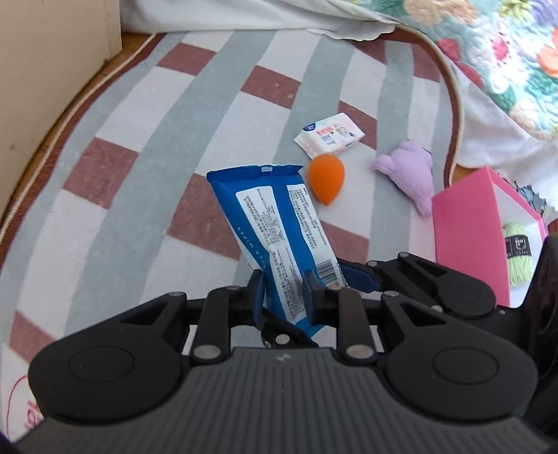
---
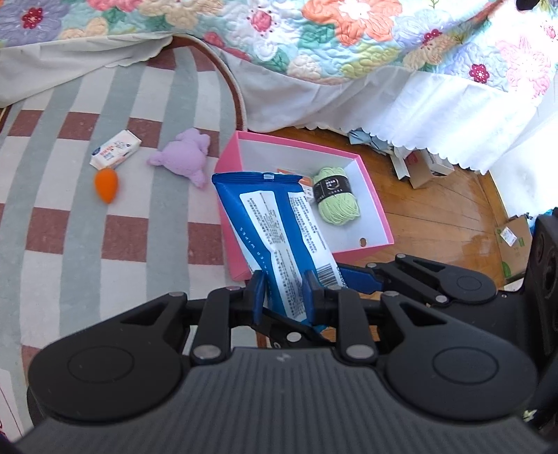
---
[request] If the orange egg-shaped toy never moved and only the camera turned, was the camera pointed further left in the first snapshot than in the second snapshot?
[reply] yes
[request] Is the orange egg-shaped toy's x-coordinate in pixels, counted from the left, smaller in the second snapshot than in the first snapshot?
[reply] yes
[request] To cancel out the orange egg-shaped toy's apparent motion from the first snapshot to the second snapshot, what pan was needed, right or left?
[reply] left
